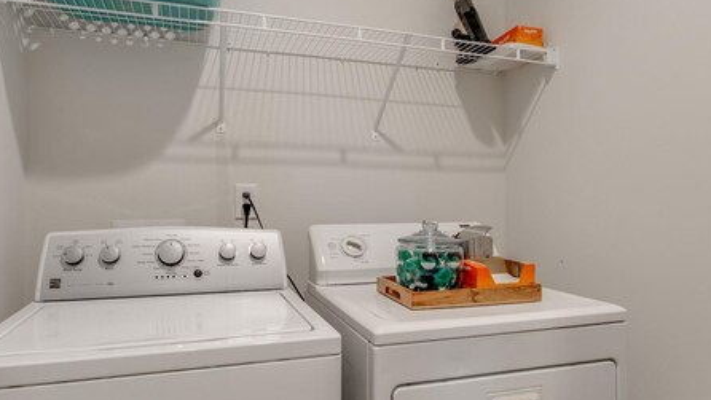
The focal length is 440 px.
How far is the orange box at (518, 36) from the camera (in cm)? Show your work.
Opposite edges: (492, 40), (544, 43)
Physical size ≈ 19.0 cm
Size in the image = √((544 − 492)² + (43 − 40)²) = 52 px
Distance from the camera = focal length × physical size / size in the image = 440 × 19.0 / 52 = 160.8 cm
